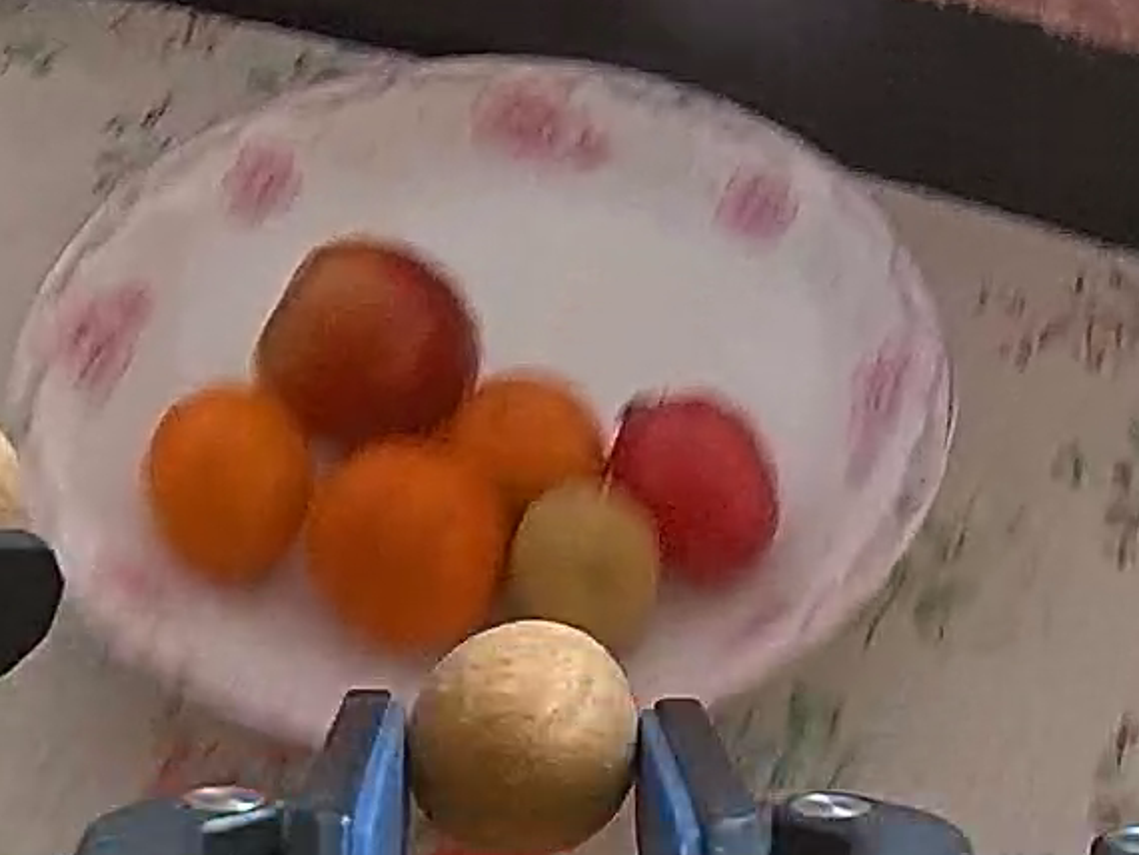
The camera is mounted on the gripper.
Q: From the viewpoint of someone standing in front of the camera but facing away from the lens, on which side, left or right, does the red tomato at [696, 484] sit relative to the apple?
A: Right
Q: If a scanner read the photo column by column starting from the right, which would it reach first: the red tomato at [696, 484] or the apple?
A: The red tomato
